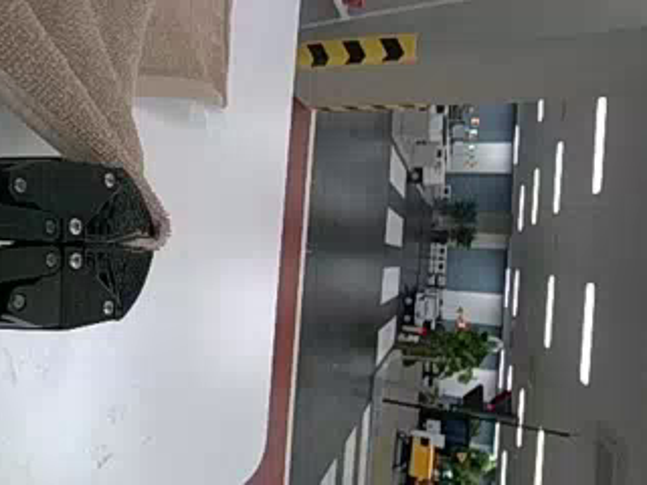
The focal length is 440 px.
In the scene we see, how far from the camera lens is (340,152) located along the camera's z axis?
4055 millimetres

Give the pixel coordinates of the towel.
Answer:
(94, 91)

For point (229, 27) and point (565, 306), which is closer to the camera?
point (229, 27)

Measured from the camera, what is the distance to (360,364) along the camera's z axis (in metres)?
5.532

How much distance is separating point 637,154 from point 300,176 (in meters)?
3.669

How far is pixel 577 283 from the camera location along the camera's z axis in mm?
6407

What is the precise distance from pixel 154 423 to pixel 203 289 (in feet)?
0.438

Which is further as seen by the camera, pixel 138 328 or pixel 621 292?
pixel 621 292

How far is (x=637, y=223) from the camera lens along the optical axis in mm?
4453

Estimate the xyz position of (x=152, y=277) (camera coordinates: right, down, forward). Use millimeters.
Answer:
(-148, 31, 371)

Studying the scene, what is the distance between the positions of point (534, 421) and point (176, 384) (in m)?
9.808

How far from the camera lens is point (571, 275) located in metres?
6.765

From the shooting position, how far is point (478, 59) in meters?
2.146

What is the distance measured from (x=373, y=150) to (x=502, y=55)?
3.310 m

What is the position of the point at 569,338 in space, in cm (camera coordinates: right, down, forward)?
(362.3, 142.3, 667.1)

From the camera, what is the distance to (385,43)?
2129mm

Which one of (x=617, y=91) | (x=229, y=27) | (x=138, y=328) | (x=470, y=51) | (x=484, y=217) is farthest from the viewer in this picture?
(x=484, y=217)

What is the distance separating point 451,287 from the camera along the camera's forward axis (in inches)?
551.31
